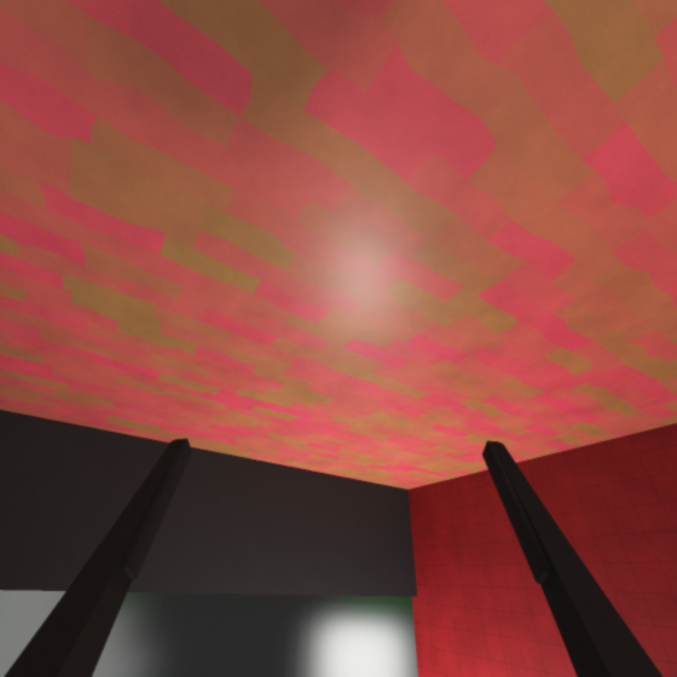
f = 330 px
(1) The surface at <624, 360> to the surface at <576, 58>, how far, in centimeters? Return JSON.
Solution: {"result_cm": 35}
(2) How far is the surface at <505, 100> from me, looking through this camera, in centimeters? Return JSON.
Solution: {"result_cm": 18}
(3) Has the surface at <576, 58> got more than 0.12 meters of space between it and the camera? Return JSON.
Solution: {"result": true}
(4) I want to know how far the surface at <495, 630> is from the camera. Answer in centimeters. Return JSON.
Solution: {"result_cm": 64}
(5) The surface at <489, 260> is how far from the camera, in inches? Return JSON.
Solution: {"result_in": 11}
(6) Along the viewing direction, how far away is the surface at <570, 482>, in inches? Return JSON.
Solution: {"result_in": 24}
